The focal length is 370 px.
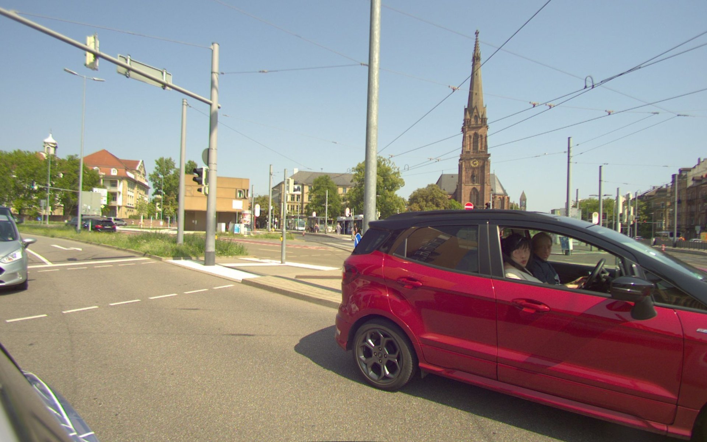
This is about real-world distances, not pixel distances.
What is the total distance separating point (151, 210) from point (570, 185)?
6679 centimetres

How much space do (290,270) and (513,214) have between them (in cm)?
932

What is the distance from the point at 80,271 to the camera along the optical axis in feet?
35.0

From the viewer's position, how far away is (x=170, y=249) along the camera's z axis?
49.5ft

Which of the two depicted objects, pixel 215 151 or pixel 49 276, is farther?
pixel 215 151

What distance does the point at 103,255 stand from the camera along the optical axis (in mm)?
15388

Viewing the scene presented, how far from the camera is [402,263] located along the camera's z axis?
429 cm

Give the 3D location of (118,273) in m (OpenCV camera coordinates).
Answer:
(-6.44, 1.47, 10.31)

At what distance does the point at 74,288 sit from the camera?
8.01m

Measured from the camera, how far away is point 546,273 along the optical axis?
3.47m

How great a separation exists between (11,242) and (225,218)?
48.4 m

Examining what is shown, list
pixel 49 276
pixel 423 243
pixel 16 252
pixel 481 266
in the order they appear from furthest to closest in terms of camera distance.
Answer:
pixel 49 276, pixel 16 252, pixel 481 266, pixel 423 243

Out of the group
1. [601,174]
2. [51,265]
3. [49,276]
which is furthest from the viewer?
[601,174]

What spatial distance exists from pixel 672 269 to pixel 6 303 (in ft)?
31.6

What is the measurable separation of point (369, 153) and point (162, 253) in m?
10.7

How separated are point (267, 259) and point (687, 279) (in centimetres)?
1506

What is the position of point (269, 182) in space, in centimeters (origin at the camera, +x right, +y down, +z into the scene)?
(-782, -357, 3663)

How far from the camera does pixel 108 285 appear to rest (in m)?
8.52

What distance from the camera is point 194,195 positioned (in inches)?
1970

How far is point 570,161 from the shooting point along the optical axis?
2452 cm

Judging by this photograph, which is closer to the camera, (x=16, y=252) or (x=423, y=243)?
(x=423, y=243)

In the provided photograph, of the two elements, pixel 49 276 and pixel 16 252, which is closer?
pixel 16 252

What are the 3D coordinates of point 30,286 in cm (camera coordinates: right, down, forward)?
(-713, 145, 824)
